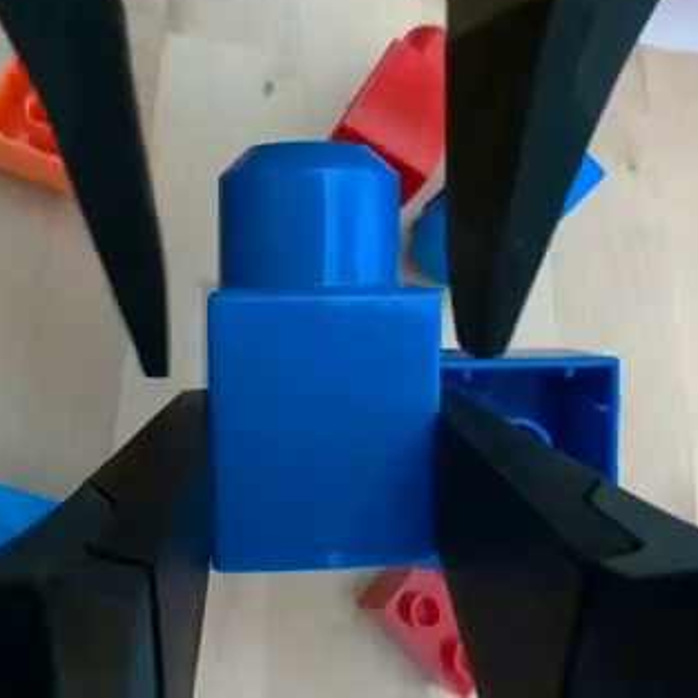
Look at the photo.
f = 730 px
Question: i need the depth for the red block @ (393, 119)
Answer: Approximately 217 millimeters.

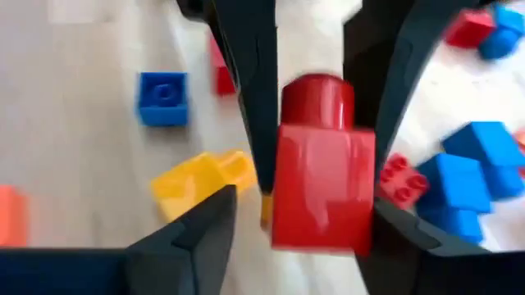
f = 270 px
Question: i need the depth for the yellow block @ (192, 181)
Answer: Approximately 149 millimeters.

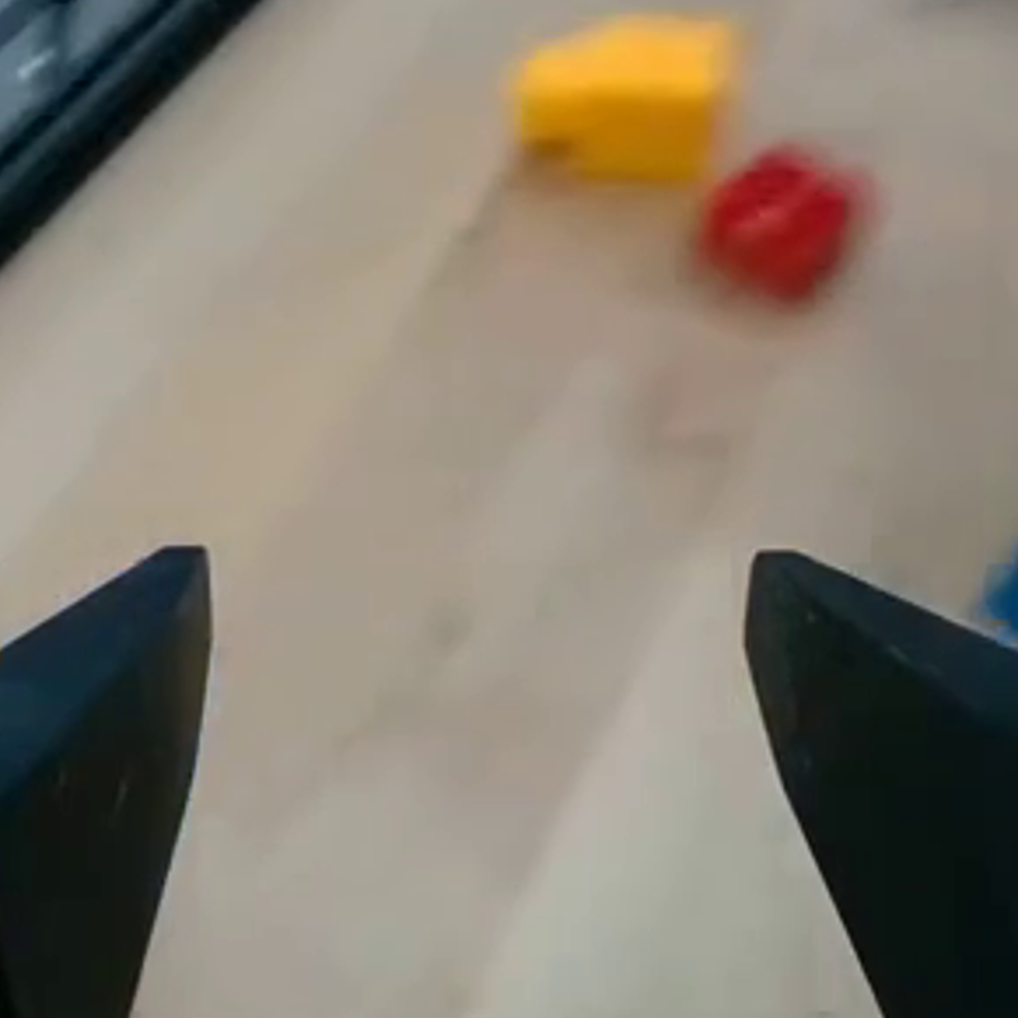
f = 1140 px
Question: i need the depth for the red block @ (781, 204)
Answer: Approximately 289 millimeters.

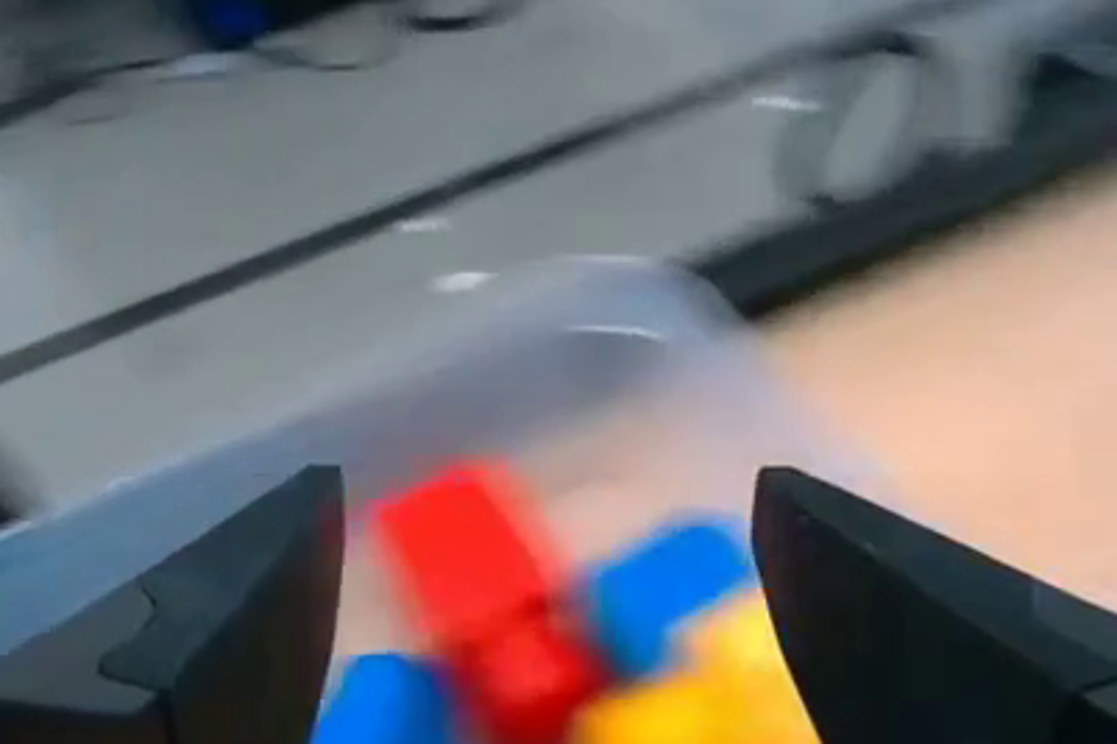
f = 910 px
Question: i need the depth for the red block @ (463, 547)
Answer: Approximately 183 millimeters.

